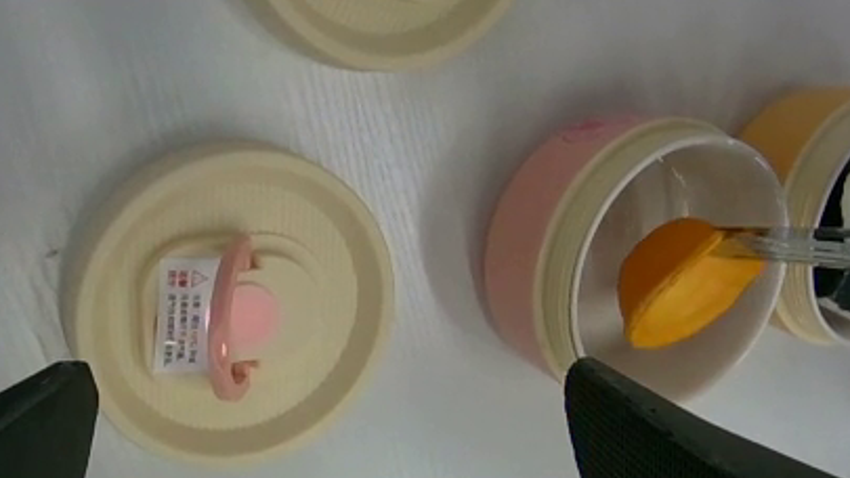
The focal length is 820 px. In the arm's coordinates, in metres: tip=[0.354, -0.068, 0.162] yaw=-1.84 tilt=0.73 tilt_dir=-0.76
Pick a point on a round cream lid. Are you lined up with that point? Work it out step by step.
Round cream lid: pixel (206, 202)
Spot straight below the gripper: (167, 246)
Gap right in the picture ≈ 0.014 m
Gap up in the picture ≈ 0.013 m
Picture right, in the arm's axes = (cos(yaw), sin(yaw)) = (cos(-1.84), sin(-1.84)) = (-0.266, -0.964)
Picture up, in the arm's axes = (-sin(yaw), cos(yaw)) = (0.964, -0.266)
Move = gap right × picture right + gap up × picture up = 0.014 × (-0.266, -0.964) + 0.013 × (0.964, -0.266) = (0.009, -0.017) m
New position = tip + move = (0.354, -0.068) + (0.009, -0.017) = (0.363, -0.085) m
Distance to move = √(0.009² + (-0.017)²) = 0.019 m
Lined up (within 0.02 m)? 0.019 < 0.02, so yes
